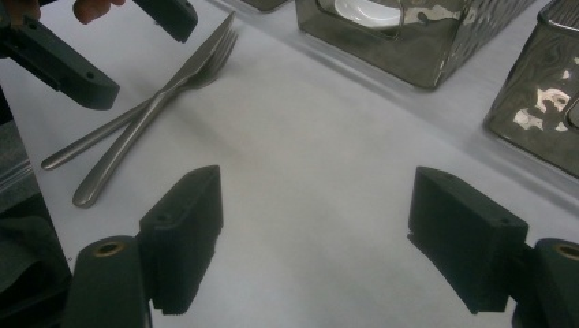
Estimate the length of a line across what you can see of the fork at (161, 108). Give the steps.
Actual span ≈ 20.3 cm
Edges: (73, 199), (235, 34)
Apparent span = sqrt((235 - 73)^2 + (199 - 34)^2) = 231 px
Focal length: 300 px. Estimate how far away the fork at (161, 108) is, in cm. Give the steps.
Distance from the camera = focal length * actual span / apparent span = 300 * 20.3 / 231 = 26.4 cm
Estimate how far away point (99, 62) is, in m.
0.308
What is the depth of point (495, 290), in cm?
7.0
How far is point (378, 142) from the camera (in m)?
0.205
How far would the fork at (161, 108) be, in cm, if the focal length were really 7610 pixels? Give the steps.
Distance from the camera = focal length * actual span / apparent span = 7610 * 20.3 / 231 = 668.8 cm
